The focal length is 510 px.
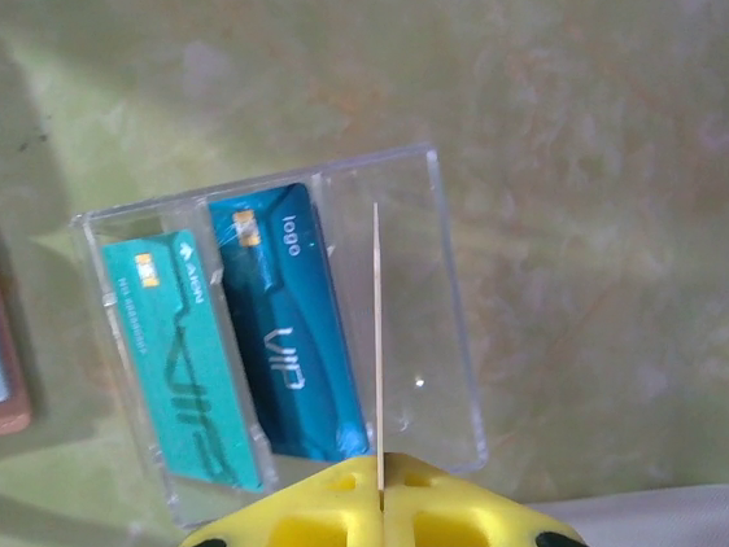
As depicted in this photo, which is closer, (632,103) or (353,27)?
(353,27)

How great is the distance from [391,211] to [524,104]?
0.07 m

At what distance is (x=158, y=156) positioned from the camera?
0.19m

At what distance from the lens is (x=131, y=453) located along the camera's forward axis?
19.7 centimetres

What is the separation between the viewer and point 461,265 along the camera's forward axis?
0.22m

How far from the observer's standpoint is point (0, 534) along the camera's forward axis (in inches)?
7.48

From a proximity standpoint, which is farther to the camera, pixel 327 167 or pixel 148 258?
pixel 327 167

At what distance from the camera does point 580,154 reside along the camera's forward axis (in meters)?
0.23

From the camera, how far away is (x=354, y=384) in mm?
155

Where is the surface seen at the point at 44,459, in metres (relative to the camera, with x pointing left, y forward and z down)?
(0.122, 0.190, 0.071)

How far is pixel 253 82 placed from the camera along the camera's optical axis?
0.19 metres

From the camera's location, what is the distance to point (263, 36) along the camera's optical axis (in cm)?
19.0

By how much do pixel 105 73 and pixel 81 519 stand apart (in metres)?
0.17

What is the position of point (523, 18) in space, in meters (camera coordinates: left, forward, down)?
(-0.067, 0.211, -0.107)

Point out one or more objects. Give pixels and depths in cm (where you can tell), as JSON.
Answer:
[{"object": "card", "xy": [376, 346]}, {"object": "tray", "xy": [453, 359], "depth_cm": 22.3}]

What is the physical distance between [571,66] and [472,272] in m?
0.10

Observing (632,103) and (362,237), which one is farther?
(632,103)

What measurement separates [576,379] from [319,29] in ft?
0.63
